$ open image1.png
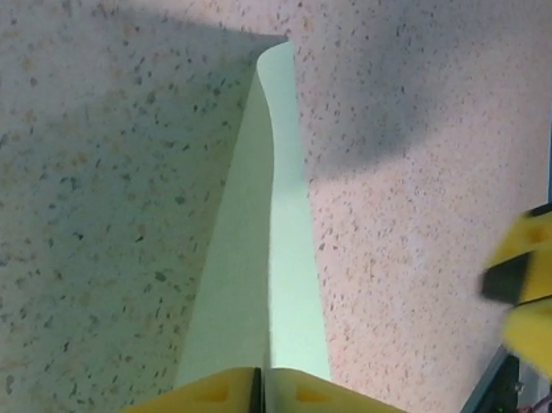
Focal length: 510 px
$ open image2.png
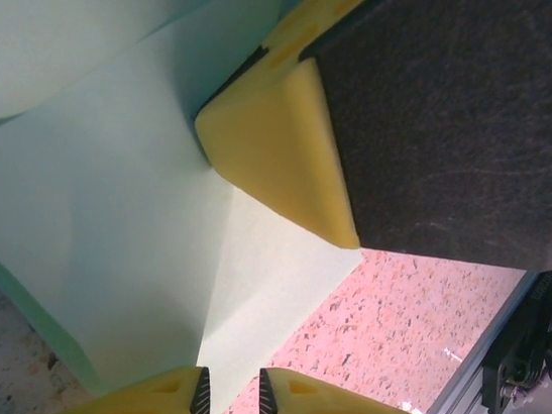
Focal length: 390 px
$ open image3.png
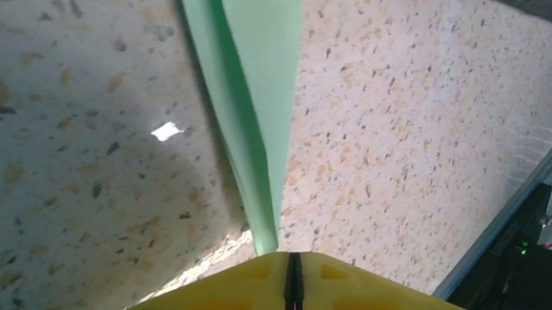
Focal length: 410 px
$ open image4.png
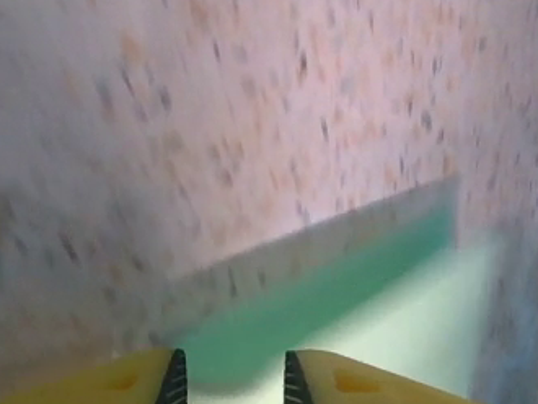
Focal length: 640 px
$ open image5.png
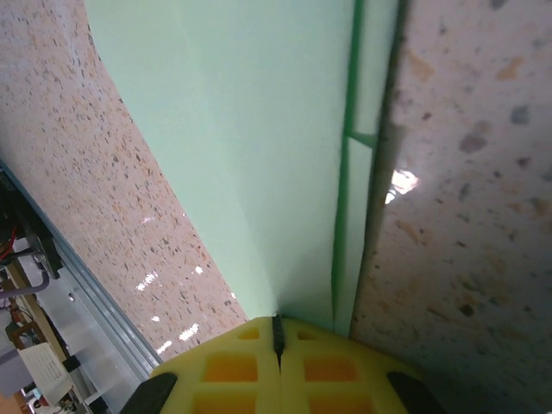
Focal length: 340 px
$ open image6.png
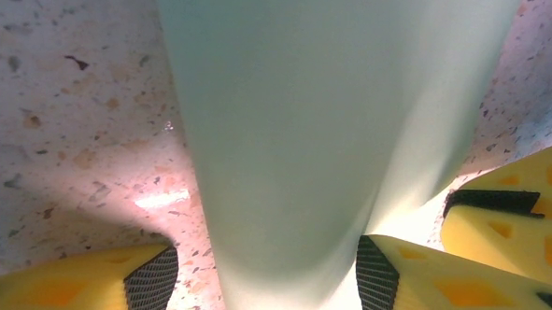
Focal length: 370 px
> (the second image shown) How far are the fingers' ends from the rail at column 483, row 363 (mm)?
261mm
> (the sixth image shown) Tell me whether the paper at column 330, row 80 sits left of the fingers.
no
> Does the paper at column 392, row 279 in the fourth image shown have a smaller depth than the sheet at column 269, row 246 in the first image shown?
yes
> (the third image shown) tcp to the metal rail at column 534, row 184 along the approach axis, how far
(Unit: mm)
235mm
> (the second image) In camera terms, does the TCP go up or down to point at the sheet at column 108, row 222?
up
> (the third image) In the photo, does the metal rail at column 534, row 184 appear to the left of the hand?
no
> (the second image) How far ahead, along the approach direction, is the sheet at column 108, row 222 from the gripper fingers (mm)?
7mm
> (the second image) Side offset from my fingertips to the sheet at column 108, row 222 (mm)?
26mm left
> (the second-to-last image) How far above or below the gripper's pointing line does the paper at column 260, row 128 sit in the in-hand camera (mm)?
57mm up
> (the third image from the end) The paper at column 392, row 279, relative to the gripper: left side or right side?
right
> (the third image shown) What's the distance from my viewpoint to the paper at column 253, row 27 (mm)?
90mm
